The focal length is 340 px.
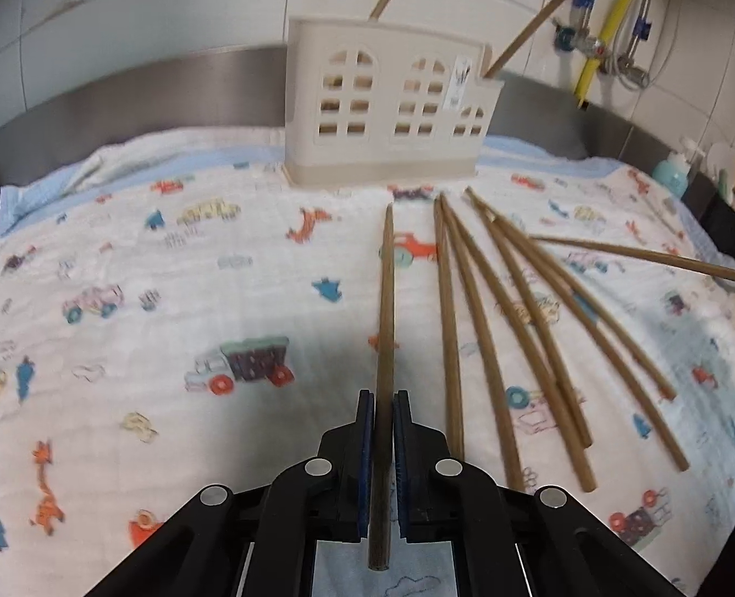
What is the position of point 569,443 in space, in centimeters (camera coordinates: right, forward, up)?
(10.0, 13.5, -7.1)

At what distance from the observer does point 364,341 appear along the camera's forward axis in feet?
0.556

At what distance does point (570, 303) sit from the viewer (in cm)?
20.3

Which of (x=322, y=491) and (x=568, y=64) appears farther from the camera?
(x=568, y=64)

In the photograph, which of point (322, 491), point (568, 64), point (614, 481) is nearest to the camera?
point (322, 491)

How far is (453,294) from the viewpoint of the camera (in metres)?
0.200

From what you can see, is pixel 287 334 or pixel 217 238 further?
pixel 217 238

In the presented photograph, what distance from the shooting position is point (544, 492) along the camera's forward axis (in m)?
0.061

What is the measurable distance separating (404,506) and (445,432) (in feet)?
0.251

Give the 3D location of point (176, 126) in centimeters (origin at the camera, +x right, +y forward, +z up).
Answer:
(-20.4, 28.5, 18.4)

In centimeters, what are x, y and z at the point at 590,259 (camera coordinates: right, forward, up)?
(19.8, 25.5, 3.8)

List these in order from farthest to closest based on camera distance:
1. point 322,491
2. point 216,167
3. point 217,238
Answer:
1. point 216,167
2. point 217,238
3. point 322,491

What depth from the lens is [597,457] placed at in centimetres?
13.1

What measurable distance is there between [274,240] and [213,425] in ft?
0.417

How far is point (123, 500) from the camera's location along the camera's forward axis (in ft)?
0.313

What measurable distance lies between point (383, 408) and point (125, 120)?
37.4cm

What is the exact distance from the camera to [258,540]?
2.06 inches

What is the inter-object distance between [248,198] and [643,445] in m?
0.324

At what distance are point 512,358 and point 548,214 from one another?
0.654 feet

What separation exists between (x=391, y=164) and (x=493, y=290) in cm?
14.2

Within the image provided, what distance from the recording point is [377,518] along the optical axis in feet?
0.330

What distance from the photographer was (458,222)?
252 mm

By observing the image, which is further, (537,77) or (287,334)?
(537,77)
